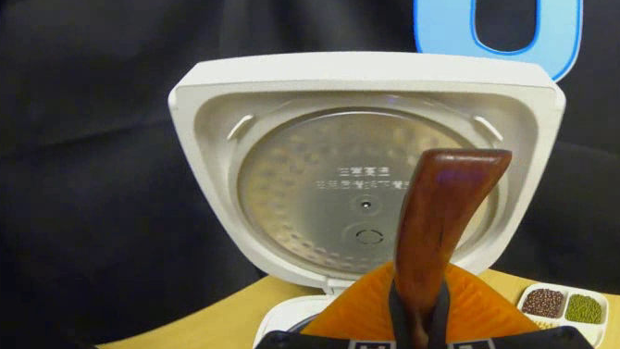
farther from camera: the wooden spoon at [436, 223] than point [539, 319]?
Answer:
no
Depth reading at point [611, 206]?
Answer:
about 0.300 m
Camera distance of point [576, 100]?
Answer:
about 0.286 m
i need the depth for point [404, 264]
Answer:
about 0.097 m
Tell me by how much point [553, 53] is farther from the camera than point [445, 203].
Answer:
about 0.201 m
